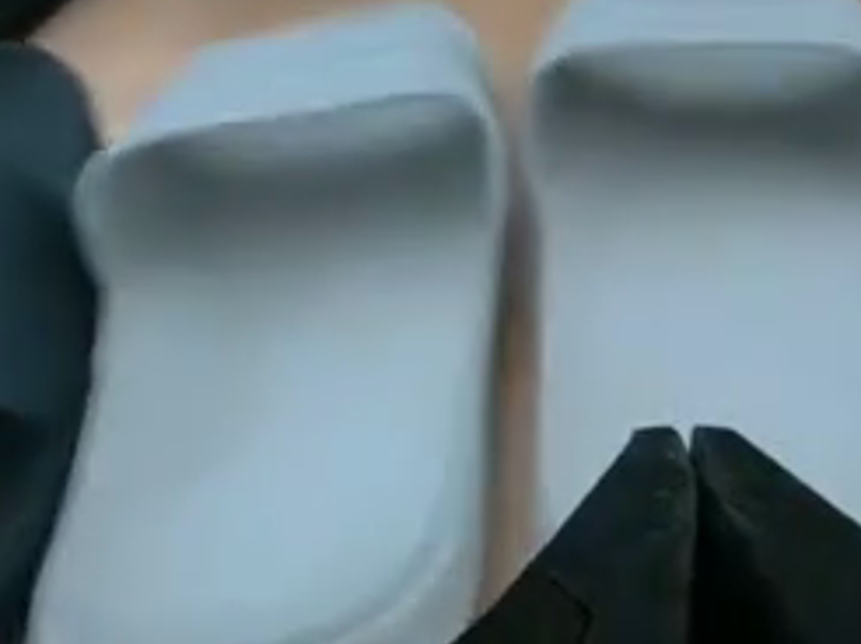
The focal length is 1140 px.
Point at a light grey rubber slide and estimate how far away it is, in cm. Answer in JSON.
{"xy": [288, 211], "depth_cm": 28.5}
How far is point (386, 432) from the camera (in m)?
0.23
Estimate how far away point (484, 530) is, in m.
0.22
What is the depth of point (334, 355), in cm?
25.1
